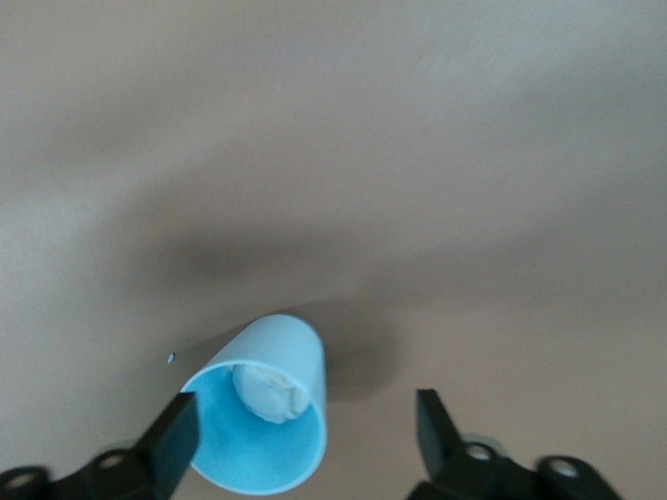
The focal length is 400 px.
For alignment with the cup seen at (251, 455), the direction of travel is left.
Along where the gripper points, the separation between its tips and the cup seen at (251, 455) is 36 millimeters.
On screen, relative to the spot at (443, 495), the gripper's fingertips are higher.
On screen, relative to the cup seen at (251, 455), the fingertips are higher.
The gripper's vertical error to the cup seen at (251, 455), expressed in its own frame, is 49 millimeters down.
